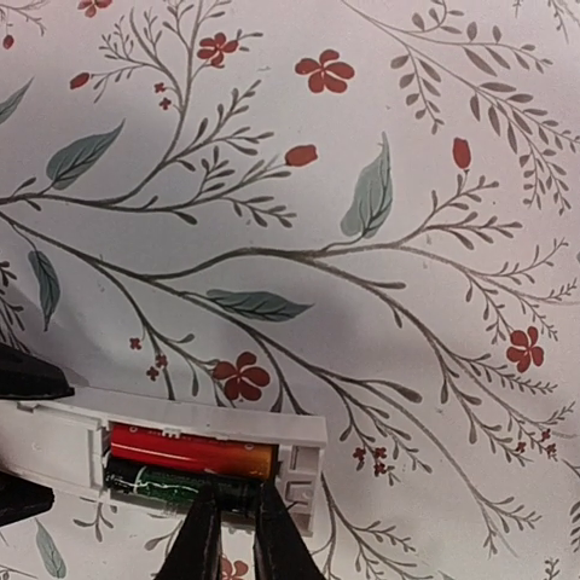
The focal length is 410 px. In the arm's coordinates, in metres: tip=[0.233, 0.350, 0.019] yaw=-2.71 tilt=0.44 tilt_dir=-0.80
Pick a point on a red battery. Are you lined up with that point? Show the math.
Red battery: at (193, 453)
Spot straight below the gripper: (236, 498)
Gap right in the image ~ -0.010 m
Gap up in the image ~ 0.011 m
Image right, in the arm's axes = (cos(yaw), sin(yaw)) = (cos(-2.71), sin(-2.71)) = (-0.908, -0.418)
Image up, in the arm's axes = (-sin(yaw), cos(yaw)) = (0.418, -0.908)
Move = gap right * image right + gap up * image up = -0.010 * (-0.908, -0.418) + 0.011 * (0.418, -0.908) = (0.014, -0.006) m
Goal = tip + move = (0.233, 0.350) + (0.014, -0.006) = (0.247, 0.344) m
Length of the move = sqrt(0.014**2 + (-0.006)**2) = 0.015 m
Lined up (within 0.02 m)? 0.015 < 0.02, so yes
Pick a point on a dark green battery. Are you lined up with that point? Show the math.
Dark green battery: at (163, 483)
Spot straight below the gripper: (236, 498)
Gap right in the image ~ -0.019 m
Gap up in the image ~ 0.002 m
Image right, in the arm's axes = (cos(yaw), sin(yaw)) = (cos(-2.71), sin(-2.71)) = (-0.908, -0.418)
Image up, in the arm's axes = (-sin(yaw), cos(yaw)) = (0.418, -0.908)
Move = gap right * image right + gap up * image up = -0.019 * (-0.908, -0.418) + 0.002 * (0.418, -0.908) = (0.018, 0.006) m
Goal = tip + move = (0.233, 0.350) + (0.018, 0.006) = (0.251, 0.356) m
Length of the move = sqrt(0.018**2 + 0.006**2) = 0.019 m
Lined up (within 0.02 m)? 0.019 < 0.02, so yes
